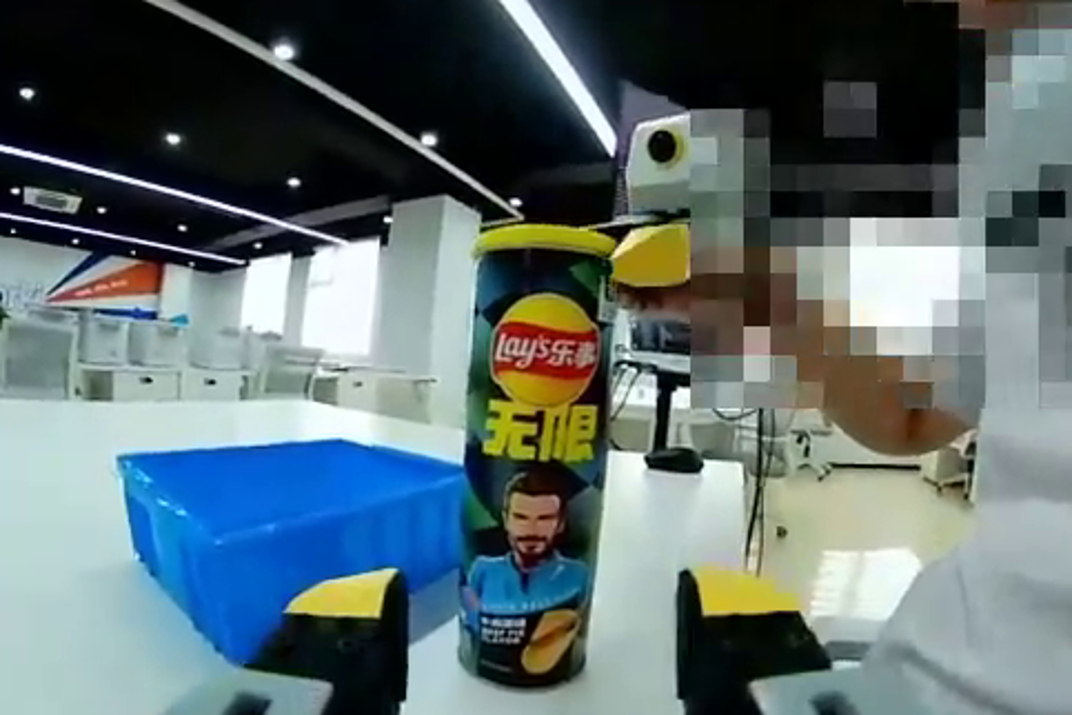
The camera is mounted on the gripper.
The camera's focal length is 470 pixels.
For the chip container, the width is 0.058 m.
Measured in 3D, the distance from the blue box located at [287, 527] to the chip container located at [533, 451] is 0.118 m.
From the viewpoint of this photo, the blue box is 0.177 m away.
